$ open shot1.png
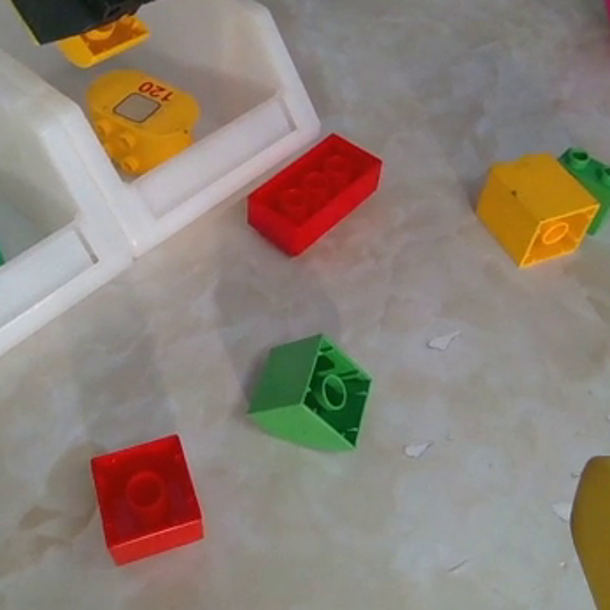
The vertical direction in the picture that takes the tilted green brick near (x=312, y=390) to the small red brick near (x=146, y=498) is down.
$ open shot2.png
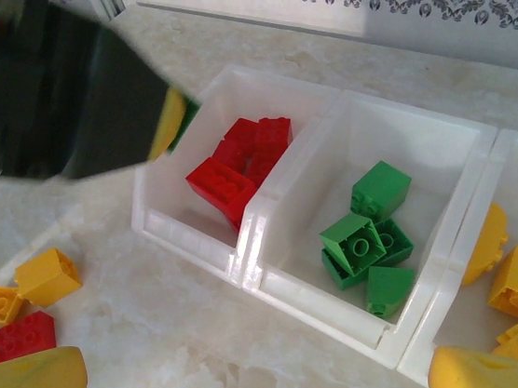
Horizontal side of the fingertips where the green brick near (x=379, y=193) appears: right
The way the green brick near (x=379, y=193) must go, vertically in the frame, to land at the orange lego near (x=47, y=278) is down.
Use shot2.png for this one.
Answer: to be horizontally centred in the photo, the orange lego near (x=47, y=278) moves right.
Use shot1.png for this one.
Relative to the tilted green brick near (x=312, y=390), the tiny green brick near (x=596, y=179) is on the right in the image.
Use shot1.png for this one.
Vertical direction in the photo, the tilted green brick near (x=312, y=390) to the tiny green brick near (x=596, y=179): up.
